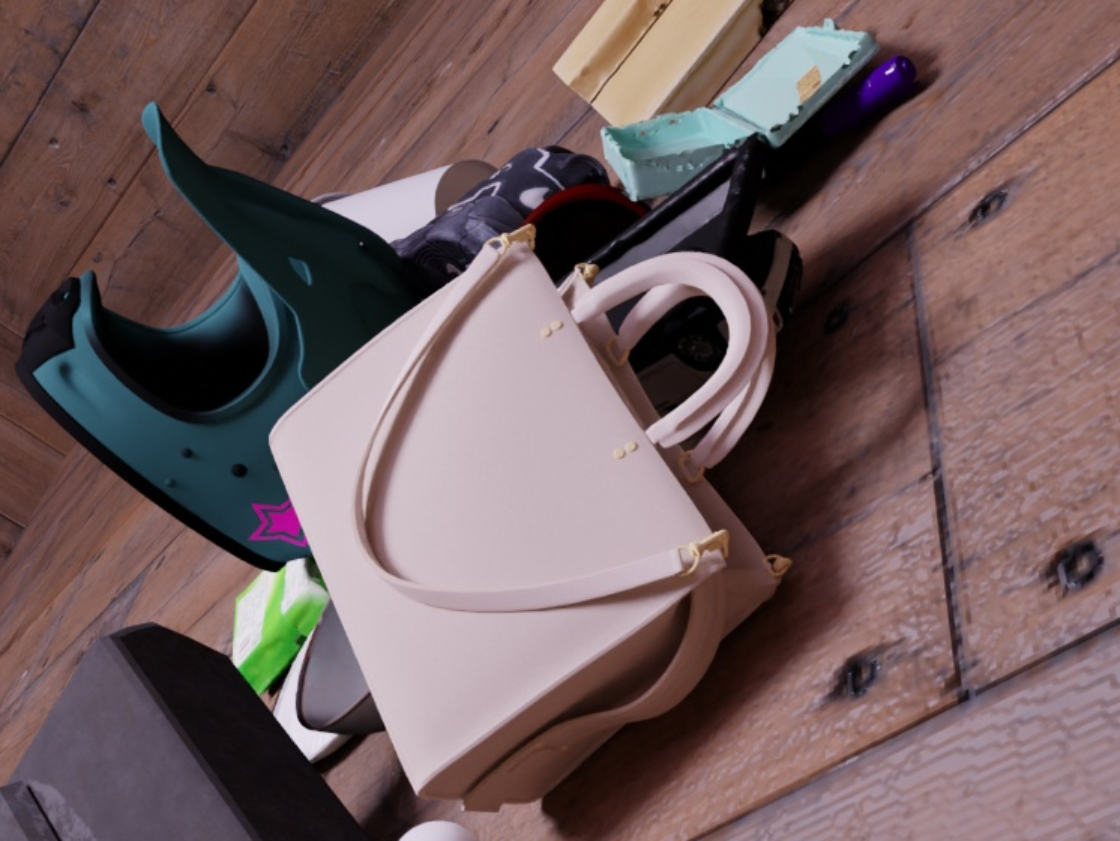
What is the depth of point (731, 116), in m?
0.701
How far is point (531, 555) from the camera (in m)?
0.476
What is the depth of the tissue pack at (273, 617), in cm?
94.1
